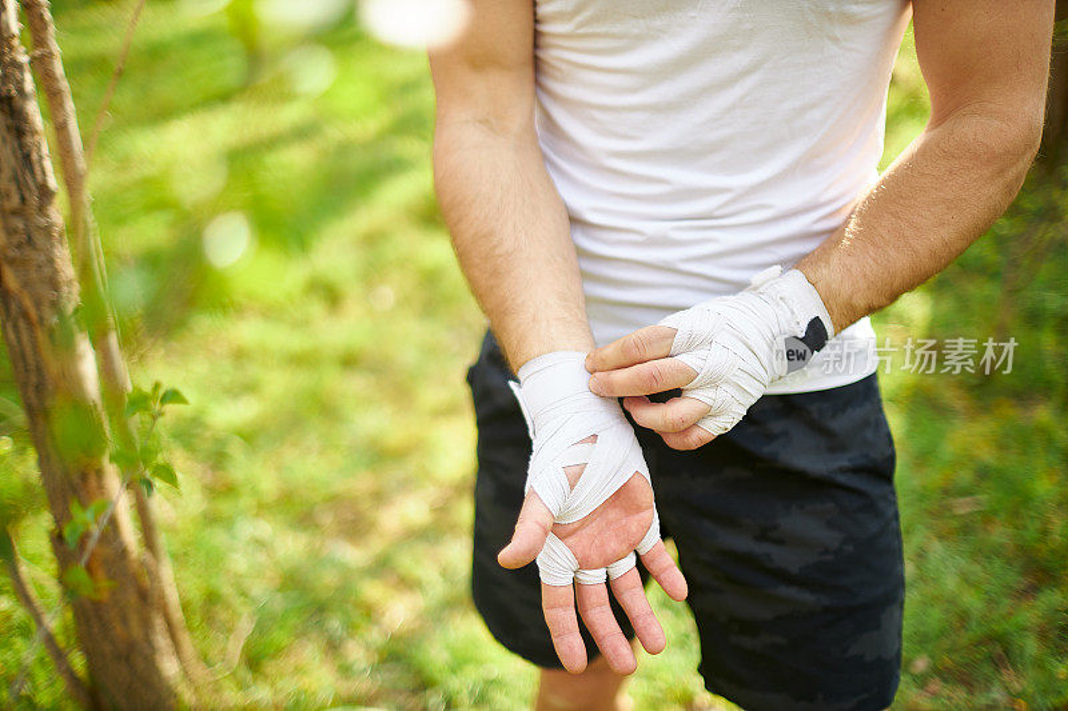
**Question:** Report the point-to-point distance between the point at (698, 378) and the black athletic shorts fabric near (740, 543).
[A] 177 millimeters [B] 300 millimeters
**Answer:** [A] 177 millimeters

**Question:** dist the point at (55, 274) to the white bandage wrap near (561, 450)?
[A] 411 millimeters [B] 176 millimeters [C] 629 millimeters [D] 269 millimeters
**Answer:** [A] 411 millimeters

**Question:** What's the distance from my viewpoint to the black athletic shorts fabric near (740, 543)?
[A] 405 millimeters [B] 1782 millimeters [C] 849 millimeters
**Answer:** [C] 849 millimeters

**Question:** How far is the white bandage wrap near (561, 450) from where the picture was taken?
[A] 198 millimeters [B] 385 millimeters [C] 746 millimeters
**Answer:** [C] 746 millimeters

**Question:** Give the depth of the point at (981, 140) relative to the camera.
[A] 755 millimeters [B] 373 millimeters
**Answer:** [A] 755 millimeters

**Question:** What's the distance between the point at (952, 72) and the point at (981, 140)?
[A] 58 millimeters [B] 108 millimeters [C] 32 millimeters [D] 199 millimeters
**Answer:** [A] 58 millimeters

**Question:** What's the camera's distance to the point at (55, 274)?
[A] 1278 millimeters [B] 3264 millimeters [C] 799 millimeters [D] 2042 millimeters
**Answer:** [C] 799 millimeters

